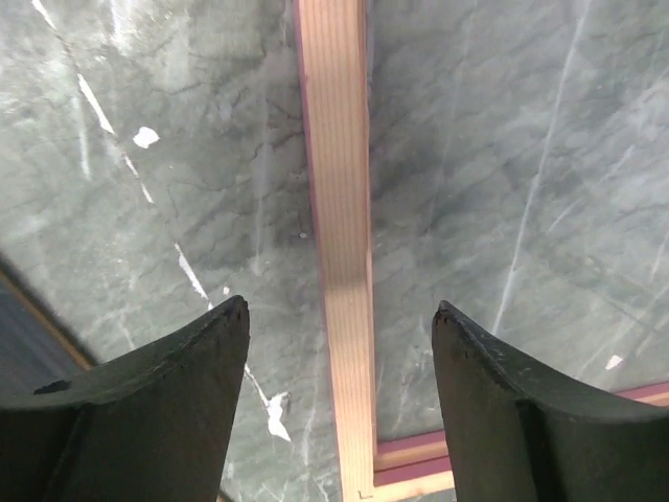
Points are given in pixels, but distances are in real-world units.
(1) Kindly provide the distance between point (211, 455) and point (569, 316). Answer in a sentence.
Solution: The Euclidean distance from point (211, 455) to point (569, 316) measures 174 mm.
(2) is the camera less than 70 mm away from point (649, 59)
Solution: no
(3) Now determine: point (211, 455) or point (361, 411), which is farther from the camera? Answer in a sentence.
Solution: Between point (361, 411) and point (211, 455), the one that lies farther from the camera is point (361, 411).
